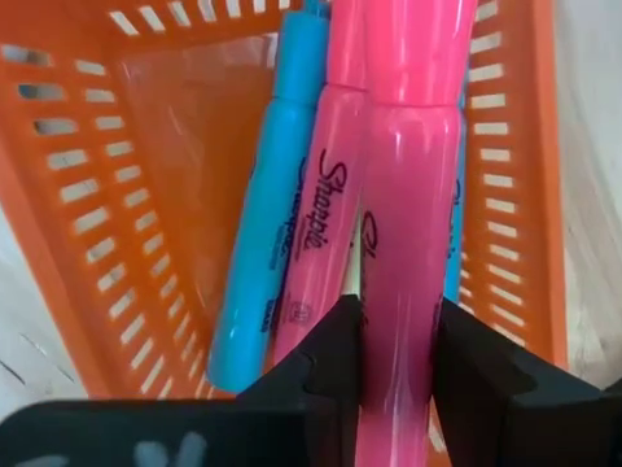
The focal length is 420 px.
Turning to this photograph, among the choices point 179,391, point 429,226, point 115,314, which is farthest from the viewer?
point 179,391

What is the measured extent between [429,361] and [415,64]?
0.190 feet

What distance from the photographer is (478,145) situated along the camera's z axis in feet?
0.375

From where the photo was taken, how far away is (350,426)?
0.071 meters

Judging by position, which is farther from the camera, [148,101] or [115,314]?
[148,101]

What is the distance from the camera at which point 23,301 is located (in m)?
0.143

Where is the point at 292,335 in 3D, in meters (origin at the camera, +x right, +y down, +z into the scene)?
(-0.005, 0.031, 0.131)

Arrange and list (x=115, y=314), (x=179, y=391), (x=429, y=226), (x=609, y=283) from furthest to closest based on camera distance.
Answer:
1. (x=609, y=283)
2. (x=179, y=391)
3. (x=115, y=314)
4. (x=429, y=226)

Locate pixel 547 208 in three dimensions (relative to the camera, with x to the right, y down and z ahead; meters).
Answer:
(0.058, -0.006, 0.098)

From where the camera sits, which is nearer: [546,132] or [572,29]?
[546,132]

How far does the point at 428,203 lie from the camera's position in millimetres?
73

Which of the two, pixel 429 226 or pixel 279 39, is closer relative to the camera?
pixel 429 226

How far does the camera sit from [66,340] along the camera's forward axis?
0.091 m

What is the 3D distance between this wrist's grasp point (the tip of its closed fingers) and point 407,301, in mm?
29

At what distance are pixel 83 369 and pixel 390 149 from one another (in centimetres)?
7.9

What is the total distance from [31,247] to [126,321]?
30mm

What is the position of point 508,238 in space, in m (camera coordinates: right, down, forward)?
(0.056, 0.001, 0.114)

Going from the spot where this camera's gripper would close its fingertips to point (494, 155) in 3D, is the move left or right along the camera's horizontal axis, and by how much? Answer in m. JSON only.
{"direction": "right", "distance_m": 0.029}

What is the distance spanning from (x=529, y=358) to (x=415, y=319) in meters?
0.021

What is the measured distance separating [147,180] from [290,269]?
0.052m

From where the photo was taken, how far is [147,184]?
13.5cm

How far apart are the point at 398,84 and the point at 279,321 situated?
0.089m

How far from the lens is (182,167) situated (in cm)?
13.8

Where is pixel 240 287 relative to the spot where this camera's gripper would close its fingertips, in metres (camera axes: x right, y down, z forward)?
(-0.042, -0.003, 0.023)

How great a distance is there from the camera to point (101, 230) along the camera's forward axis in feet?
0.341

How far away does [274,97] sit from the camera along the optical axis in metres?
0.123

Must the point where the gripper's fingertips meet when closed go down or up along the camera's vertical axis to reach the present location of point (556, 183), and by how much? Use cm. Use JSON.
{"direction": "up", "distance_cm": 3.1}
